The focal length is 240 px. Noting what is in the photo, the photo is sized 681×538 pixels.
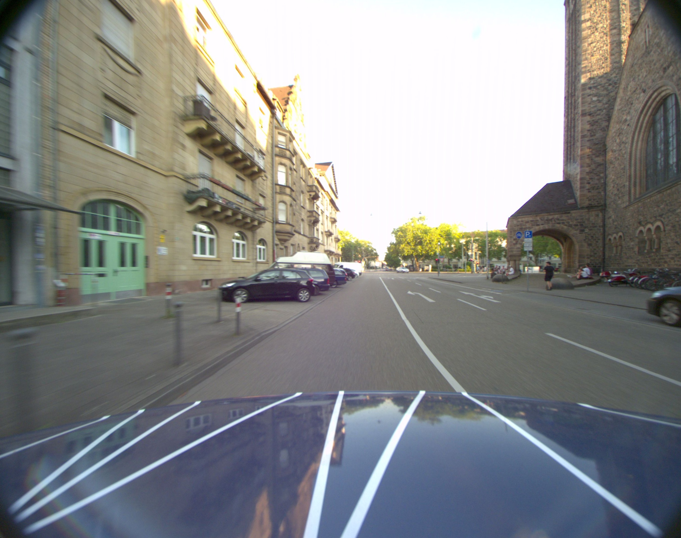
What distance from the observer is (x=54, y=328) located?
552 centimetres

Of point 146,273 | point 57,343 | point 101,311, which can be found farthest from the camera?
point 146,273

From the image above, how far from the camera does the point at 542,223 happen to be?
24490 millimetres

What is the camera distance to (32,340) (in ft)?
15.7

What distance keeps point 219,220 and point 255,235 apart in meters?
4.57

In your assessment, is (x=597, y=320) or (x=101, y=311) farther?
(x=101, y=311)

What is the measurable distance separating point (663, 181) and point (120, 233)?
30067 mm

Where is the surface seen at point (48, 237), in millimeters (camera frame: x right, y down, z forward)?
(-8428, -982, 6865)

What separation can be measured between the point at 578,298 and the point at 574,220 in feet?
58.9

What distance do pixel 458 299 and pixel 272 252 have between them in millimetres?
15907

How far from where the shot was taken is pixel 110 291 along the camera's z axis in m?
8.75

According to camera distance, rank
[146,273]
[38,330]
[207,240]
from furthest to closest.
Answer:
[207,240] → [146,273] → [38,330]

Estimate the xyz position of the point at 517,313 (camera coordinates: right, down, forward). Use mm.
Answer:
(5971, 1434, 8133)

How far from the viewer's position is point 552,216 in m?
24.0

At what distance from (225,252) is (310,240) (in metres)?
19.5

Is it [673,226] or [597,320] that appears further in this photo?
[673,226]

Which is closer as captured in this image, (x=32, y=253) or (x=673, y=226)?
(x=32, y=253)

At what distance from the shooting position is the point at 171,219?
1062 centimetres

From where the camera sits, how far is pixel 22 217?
6.36 metres

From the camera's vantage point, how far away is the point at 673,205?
1351 centimetres

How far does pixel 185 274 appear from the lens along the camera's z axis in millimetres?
11290

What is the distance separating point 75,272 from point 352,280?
24.0 m

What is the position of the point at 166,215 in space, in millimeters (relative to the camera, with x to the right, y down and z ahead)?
(-7791, -2488, 10655)
